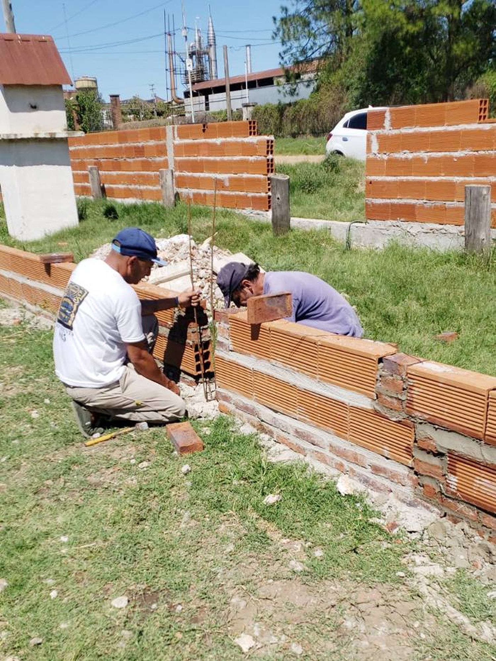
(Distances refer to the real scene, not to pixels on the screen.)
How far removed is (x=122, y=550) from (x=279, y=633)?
977mm

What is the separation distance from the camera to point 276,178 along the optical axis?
913cm

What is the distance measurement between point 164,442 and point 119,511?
825 millimetres

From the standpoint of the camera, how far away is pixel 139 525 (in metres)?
3.29

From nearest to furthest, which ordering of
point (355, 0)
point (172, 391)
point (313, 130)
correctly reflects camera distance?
point (172, 391)
point (355, 0)
point (313, 130)

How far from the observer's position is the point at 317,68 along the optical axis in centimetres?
2853

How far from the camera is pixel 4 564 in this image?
3.05 metres

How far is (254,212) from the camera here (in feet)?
32.9

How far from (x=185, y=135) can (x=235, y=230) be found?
3.18m

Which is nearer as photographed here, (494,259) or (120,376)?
(120,376)

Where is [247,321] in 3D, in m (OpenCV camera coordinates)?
(0.00, -0.06, 3.93)

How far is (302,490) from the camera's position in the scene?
3402mm

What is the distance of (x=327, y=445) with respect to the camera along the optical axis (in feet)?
11.9

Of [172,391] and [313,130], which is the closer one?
[172,391]

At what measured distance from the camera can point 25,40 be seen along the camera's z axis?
476 inches

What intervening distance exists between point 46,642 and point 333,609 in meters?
1.25

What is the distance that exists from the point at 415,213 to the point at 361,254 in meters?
0.93

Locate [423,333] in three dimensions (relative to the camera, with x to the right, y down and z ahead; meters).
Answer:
(1.50, 0.03, 5.07)

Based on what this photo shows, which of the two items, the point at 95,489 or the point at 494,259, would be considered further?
the point at 494,259

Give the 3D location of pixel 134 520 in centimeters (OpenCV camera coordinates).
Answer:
(-64, 106, 333)

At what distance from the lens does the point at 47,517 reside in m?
3.45

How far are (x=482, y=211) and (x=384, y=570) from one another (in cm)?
498

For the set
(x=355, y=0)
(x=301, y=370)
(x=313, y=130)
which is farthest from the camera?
(x=313, y=130)
